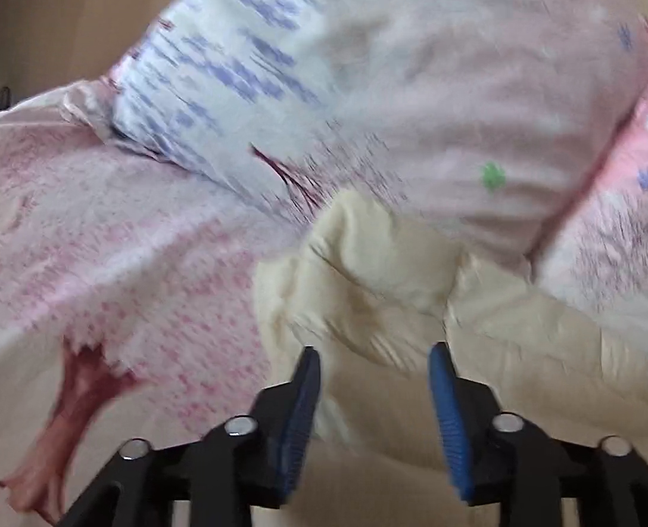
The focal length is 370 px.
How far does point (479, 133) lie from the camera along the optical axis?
23.8 cm

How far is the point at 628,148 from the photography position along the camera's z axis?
26.5cm

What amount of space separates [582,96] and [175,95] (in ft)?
1.057

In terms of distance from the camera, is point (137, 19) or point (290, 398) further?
point (137, 19)

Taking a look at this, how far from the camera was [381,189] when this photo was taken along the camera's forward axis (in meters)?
0.249

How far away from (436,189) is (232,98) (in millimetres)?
158

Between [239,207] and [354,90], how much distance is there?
0.124m

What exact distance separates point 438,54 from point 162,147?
8.44 inches

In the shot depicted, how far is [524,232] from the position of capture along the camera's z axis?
0.291 meters

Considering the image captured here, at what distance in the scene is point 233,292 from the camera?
8.92 inches

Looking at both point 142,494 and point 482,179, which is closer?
point 142,494

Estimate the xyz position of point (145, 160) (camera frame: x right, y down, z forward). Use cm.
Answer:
(-14.7, -8.2, 26.7)

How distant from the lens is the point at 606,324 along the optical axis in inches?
12.23

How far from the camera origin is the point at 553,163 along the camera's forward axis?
258 millimetres

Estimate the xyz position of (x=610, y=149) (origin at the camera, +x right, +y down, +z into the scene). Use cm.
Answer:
(28.8, -12.0, 27.8)

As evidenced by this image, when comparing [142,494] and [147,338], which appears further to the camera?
[147,338]

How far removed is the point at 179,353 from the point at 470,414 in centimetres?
15.3

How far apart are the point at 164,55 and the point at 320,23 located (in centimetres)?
12.4

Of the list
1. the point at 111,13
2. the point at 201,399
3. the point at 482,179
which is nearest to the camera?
the point at 201,399

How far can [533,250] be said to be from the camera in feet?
1.111

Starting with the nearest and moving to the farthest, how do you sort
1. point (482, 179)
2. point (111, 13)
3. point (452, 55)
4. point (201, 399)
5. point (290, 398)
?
point (290, 398) → point (201, 399) → point (452, 55) → point (482, 179) → point (111, 13)

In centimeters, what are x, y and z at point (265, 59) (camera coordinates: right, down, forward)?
(-4.3, -13.6, 22.1)

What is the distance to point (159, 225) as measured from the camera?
233 mm
